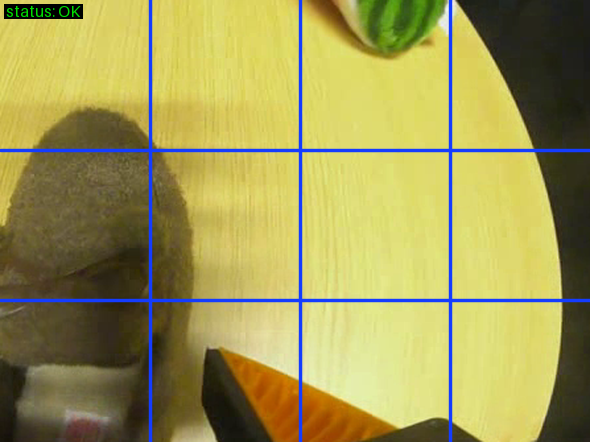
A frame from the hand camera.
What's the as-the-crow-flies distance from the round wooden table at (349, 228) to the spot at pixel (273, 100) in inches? Just about 4 inches.
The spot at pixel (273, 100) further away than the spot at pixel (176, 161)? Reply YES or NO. YES
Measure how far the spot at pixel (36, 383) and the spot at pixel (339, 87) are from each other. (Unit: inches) Close to 11 inches.
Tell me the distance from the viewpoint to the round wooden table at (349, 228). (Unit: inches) The round wooden table at (349, 228) sits about 10 inches away.
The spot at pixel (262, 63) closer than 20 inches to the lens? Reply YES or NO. YES
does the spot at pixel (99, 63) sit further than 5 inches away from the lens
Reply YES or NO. YES
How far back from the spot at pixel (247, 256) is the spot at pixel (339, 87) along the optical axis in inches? Roughly 3 inches farther from the camera.
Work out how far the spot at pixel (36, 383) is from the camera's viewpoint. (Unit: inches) About 4 inches.
